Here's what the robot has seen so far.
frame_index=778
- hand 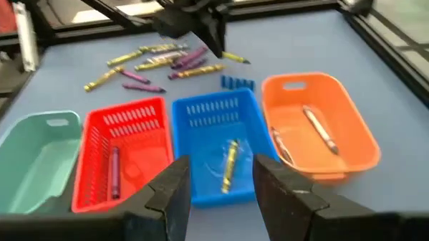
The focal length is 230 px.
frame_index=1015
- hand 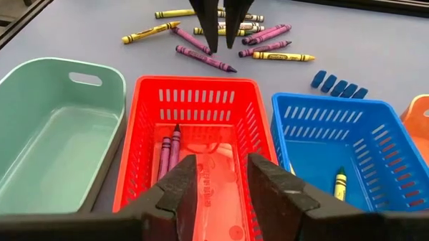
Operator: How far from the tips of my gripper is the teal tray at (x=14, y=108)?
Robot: The separation between the fingertips and the teal tray at (x=14, y=108) measures 8.0 inches.
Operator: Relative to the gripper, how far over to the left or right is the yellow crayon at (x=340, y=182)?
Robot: Seen from the wrist camera, the yellow crayon at (x=340, y=182) is offset from the fingertips by 4.8 inches right.
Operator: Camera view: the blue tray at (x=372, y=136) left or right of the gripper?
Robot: The side of the gripper that the blue tray at (x=372, y=136) is on is the right.
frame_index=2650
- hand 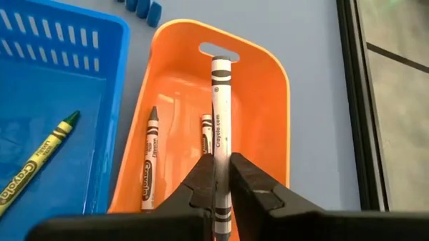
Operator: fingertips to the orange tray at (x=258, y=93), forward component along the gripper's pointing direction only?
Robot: Counting only the direction the gripper points, the orange tray at (x=258, y=93) is ahead of the jaw tips by 3.8 inches.
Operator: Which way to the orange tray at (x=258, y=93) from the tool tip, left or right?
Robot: With respect to the fingers, the orange tray at (x=258, y=93) is located on the right.
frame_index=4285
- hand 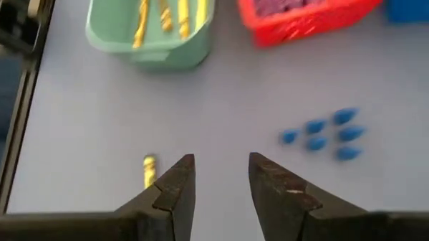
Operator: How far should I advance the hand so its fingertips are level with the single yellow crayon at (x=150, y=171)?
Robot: Depth-wise, along the approach, the single yellow crayon at (x=150, y=171) lies in front of the fingers by 3.5 inches.
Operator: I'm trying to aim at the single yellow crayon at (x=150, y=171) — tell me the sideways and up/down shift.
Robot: The horizontal and vertical correction to target the single yellow crayon at (x=150, y=171) is 2.2 inches left and 2.1 inches down.
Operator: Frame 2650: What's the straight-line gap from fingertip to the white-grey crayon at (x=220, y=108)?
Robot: The white-grey crayon at (x=220, y=108) lies roughly 1.2 inches from the fingertips.
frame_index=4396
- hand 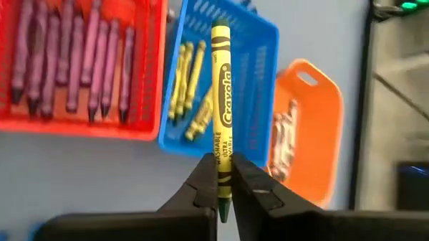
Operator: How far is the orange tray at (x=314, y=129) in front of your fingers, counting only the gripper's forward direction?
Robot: Ignoring sideways offset, the orange tray at (x=314, y=129) is ahead of the fingertips along the tool axis by 7.7 inches.
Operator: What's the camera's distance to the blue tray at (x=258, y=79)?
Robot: Along the camera's viewing axis, the blue tray at (x=258, y=79) is 10.1 inches out.
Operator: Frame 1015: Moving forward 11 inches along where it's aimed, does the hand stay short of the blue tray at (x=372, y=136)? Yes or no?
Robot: no
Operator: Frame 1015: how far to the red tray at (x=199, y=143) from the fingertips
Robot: The gap from the gripper tips to the red tray at (x=199, y=143) is around 5.1 inches.
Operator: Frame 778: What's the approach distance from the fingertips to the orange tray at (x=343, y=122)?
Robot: The along-axis distance from the fingertips to the orange tray at (x=343, y=122) works out to 7.4 inches.
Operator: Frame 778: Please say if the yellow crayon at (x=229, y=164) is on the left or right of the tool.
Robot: Measured against the claw, the yellow crayon at (x=229, y=164) lies right.
